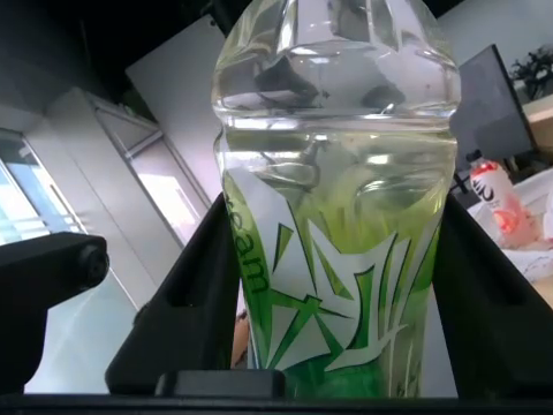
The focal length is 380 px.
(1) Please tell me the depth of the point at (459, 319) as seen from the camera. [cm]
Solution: 9 cm
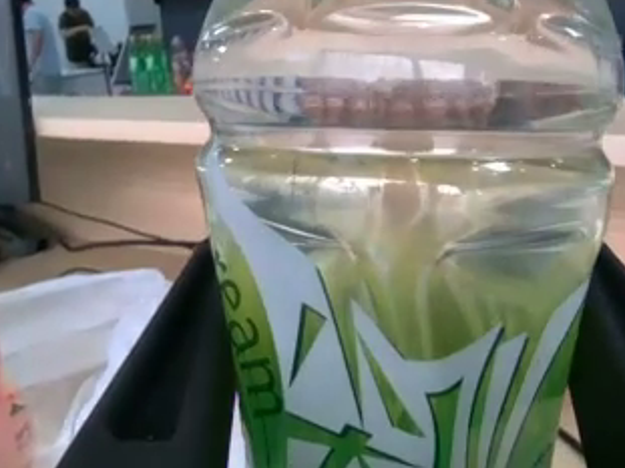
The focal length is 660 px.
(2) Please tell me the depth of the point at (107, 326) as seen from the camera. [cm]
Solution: 43 cm
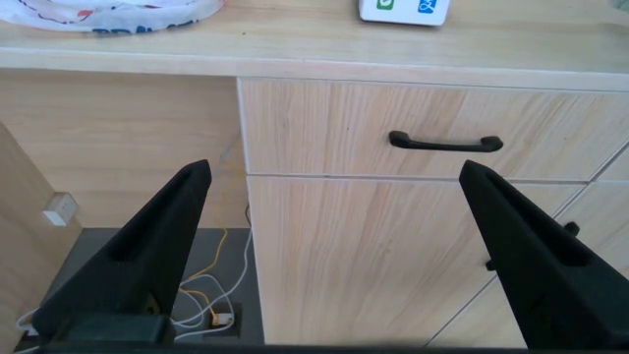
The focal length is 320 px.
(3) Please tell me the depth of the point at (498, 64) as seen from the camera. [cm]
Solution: 31 cm
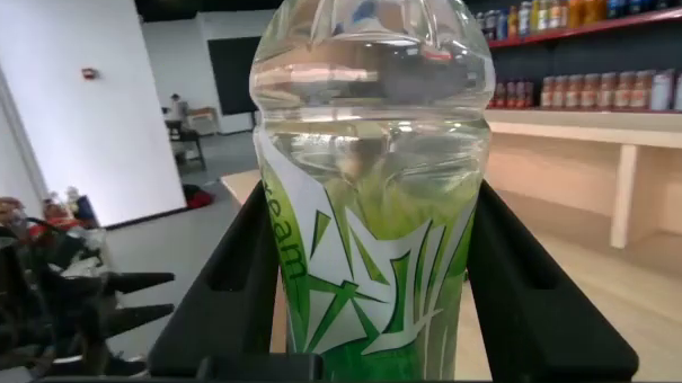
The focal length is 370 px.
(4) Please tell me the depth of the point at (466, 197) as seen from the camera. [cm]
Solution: 9 cm
